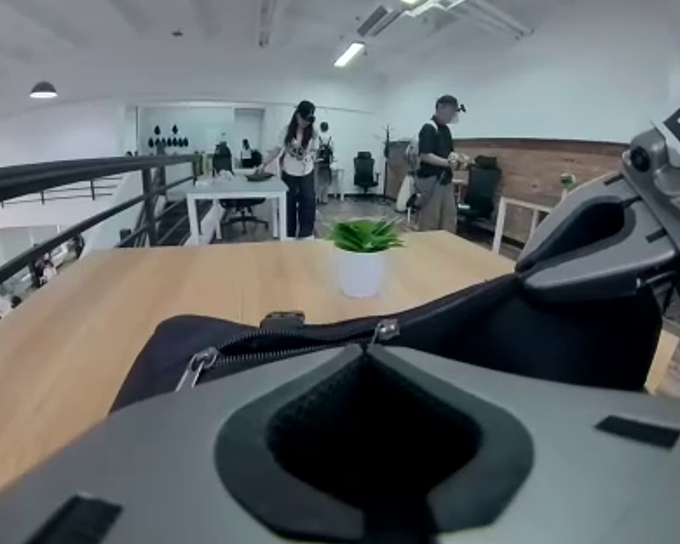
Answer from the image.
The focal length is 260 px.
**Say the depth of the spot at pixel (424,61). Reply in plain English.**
Roughly 11.6 ft from the viewpoint.

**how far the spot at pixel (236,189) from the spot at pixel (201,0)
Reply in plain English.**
Straight line: 12.6 ft.

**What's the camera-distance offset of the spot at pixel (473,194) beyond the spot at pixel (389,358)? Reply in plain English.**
10.2 ft, approximately.

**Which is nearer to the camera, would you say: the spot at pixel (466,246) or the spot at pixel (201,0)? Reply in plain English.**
Should be the spot at pixel (466,246).

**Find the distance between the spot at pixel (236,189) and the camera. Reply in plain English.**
Close to 6.4 ft.

